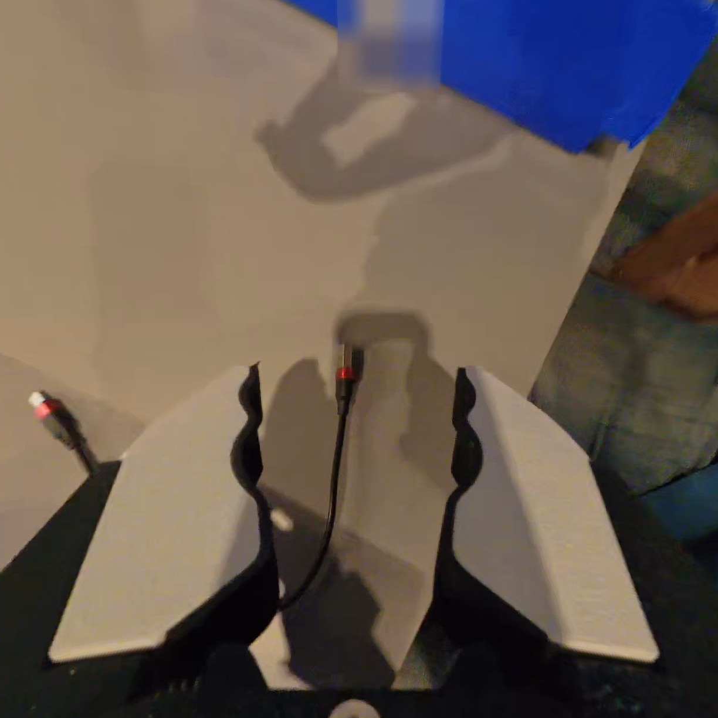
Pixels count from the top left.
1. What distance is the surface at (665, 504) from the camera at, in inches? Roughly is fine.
15 in
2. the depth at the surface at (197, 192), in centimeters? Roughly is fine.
26 cm
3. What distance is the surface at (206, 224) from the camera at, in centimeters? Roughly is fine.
26 cm
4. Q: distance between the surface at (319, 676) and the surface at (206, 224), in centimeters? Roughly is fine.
24 cm
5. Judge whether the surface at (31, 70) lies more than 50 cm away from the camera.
No
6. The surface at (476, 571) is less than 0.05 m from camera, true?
No
